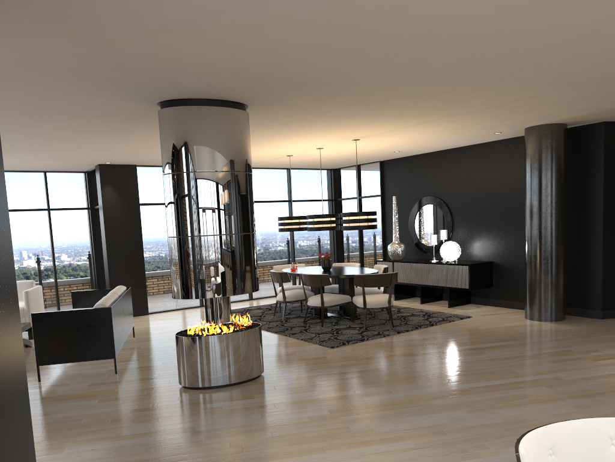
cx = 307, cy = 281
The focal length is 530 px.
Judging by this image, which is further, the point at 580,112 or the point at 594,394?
the point at 580,112

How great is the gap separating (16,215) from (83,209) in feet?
3.80

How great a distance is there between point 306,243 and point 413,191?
2.77 m

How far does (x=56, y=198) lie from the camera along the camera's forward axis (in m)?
10.0

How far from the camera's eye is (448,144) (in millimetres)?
8869

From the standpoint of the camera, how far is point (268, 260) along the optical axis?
446 inches

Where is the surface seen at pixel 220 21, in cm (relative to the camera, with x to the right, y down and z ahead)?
(-50, -150, 306)

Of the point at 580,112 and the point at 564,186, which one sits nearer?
the point at 580,112

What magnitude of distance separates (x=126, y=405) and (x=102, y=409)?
204 mm

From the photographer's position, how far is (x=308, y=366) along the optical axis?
5822 mm

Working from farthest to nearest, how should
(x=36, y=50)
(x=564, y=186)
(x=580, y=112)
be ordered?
(x=564, y=186) > (x=580, y=112) > (x=36, y=50)

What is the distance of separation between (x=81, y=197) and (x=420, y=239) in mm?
6584

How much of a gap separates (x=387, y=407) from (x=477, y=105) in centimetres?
347

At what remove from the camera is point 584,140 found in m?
7.46

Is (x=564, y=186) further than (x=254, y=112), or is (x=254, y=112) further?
(x=564, y=186)

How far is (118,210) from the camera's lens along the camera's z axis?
30.8 ft

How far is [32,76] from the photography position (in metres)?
3.92

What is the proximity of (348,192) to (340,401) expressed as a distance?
7.78 m

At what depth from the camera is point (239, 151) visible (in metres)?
5.10

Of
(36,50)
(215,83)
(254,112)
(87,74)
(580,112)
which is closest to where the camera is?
(36,50)

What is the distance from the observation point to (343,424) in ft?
13.5

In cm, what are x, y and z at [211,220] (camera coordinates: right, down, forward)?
(-91, -58, 498)

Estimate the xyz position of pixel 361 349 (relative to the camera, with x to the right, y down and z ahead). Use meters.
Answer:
(0.65, 0.82, 6.43)
